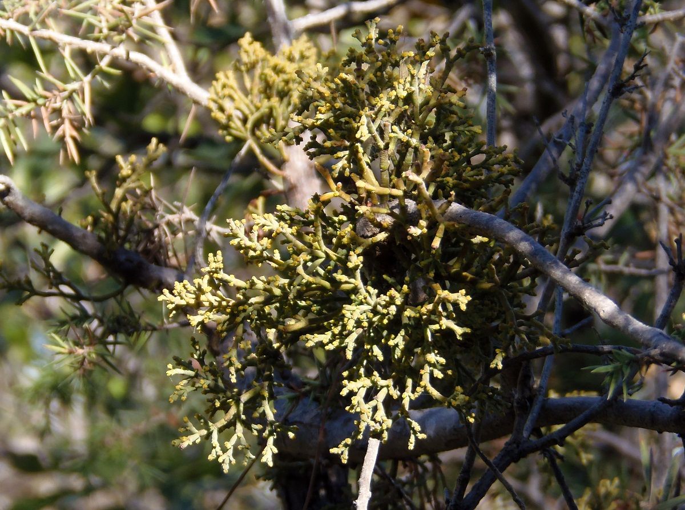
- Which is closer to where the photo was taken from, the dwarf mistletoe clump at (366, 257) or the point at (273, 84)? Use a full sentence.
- Comparing the dwarf mistletoe clump at (366, 257) and the point at (273, 84), the smaller distance from the camera belongs to the dwarf mistletoe clump at (366, 257).
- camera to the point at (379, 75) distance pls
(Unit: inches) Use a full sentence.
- The point at (379, 75) lies at roughly 14.9 inches from the camera.
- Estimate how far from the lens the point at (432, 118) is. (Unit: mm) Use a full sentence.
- From the viewpoint of this photo, the point at (432, 118) is 374 millimeters away.
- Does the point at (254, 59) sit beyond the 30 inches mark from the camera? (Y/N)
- N
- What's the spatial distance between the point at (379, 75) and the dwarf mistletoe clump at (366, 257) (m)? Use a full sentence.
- The point at (379, 75) and the dwarf mistletoe clump at (366, 257) sit about 0.065 meters from each other.
